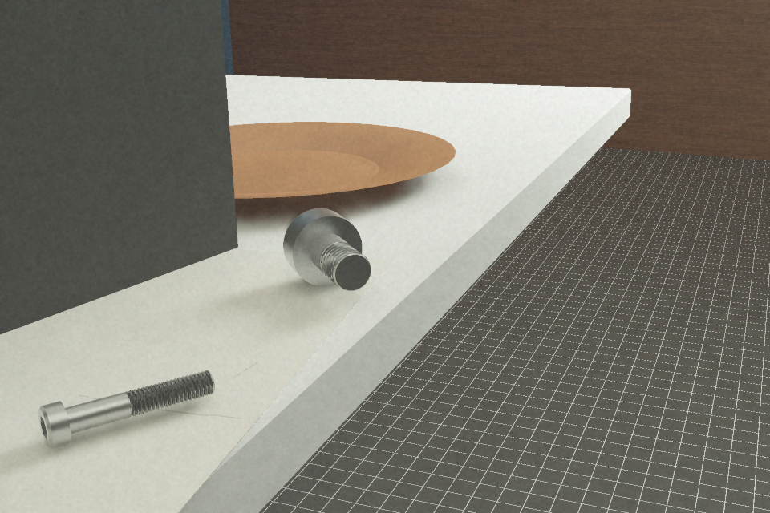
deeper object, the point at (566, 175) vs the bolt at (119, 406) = point at (566, 175)
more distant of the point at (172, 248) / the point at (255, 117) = point at (255, 117)
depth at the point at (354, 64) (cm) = 411.1
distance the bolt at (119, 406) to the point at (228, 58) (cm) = 428.2
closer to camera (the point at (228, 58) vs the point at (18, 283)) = point at (18, 283)
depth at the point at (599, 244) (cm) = 247.6
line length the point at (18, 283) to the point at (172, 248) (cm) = 7.6
